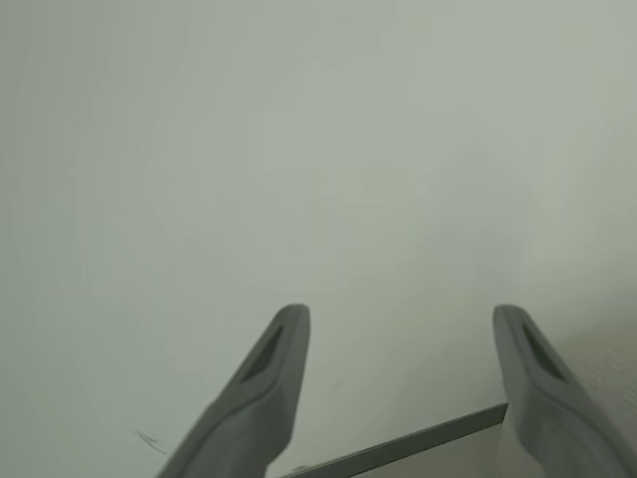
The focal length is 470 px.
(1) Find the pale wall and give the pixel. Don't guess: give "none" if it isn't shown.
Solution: [372, 113]
